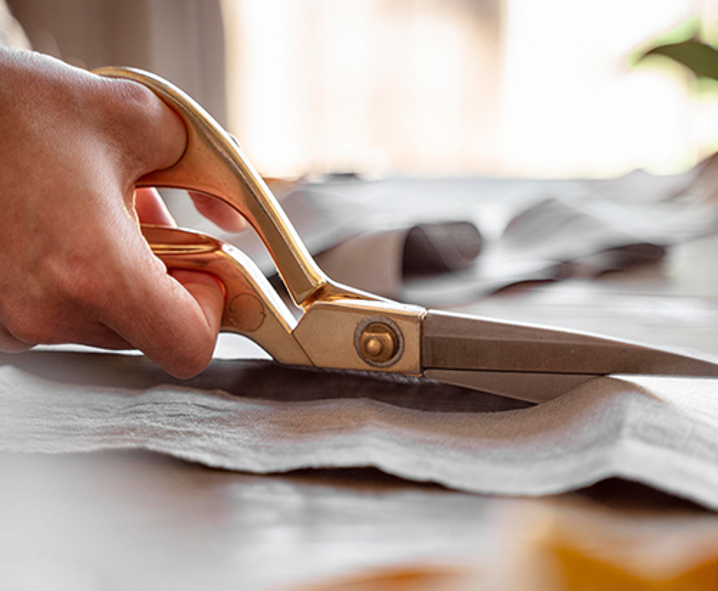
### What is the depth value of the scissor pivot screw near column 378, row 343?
Roughly 33.8 cm from the viewpoint.

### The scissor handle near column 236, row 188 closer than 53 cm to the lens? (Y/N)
Y

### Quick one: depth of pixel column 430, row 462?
The depth is 28.3 cm.

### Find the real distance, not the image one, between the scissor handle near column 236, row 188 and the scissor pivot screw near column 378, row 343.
Around 7.5 cm.

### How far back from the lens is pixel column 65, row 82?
The camera is 32.2 cm from pixel column 65, row 82.

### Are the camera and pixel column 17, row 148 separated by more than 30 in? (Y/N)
N

